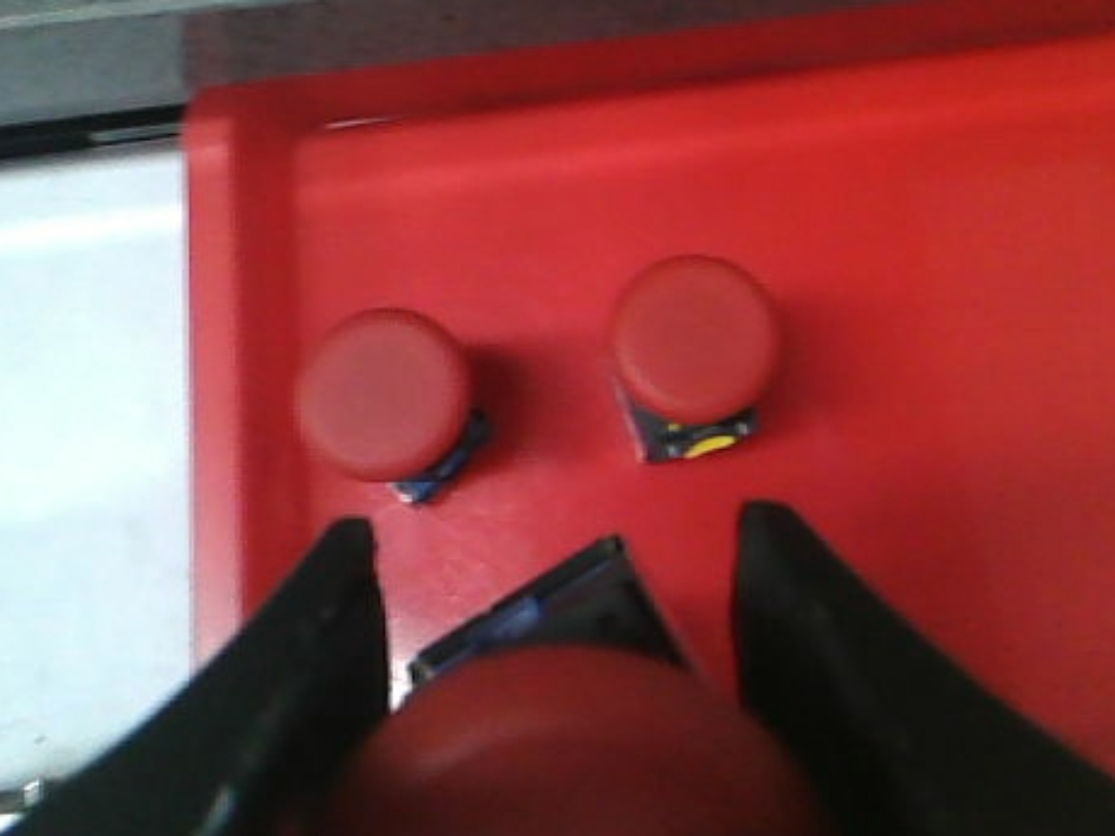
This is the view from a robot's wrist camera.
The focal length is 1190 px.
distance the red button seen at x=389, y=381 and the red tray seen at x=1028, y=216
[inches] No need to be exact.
about 8 in
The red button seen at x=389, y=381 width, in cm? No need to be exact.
about 4 cm
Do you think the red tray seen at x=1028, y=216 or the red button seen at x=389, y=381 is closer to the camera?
the red button
